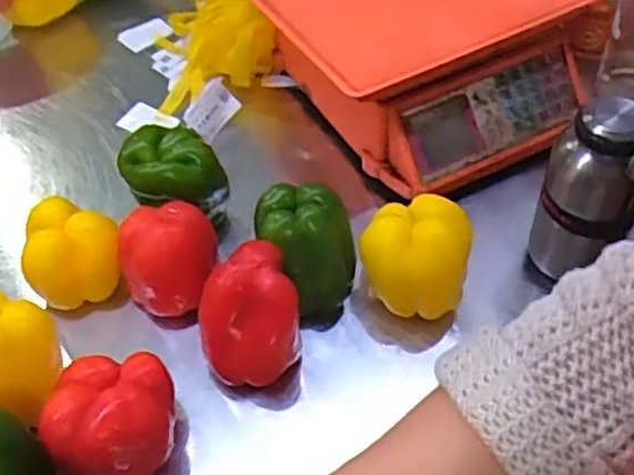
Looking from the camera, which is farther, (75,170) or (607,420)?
(75,170)

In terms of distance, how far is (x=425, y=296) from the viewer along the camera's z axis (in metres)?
0.59

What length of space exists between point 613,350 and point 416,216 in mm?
299

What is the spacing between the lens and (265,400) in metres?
0.58

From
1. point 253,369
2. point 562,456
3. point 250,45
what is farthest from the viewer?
point 250,45

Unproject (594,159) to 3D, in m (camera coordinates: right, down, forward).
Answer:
(0.206, -0.058, 0.532)

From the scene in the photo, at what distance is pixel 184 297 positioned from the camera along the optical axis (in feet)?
2.01

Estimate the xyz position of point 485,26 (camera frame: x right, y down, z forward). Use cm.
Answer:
(20.1, -25.2, 85.7)

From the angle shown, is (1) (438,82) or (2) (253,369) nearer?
(2) (253,369)

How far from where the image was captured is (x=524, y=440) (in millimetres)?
307

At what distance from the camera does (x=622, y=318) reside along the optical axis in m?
0.31

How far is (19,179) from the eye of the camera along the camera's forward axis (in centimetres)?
79.0

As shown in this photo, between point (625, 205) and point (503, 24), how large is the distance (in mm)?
388

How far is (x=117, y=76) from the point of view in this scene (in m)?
0.87

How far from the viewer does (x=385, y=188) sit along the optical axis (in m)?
0.71

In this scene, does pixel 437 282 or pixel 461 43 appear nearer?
pixel 437 282

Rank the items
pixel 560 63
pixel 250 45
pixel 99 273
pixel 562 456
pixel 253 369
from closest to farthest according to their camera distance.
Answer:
pixel 562 456 < pixel 253 369 < pixel 99 273 < pixel 560 63 < pixel 250 45

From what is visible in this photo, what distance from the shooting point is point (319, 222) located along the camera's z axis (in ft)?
1.87

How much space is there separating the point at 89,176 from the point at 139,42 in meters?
0.23

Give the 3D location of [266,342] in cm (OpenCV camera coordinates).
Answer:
(-3.8, 7.8, 53.9)

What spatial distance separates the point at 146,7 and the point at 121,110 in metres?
0.29

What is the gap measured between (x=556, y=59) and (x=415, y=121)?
174mm

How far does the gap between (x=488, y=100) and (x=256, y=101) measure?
0.27 m
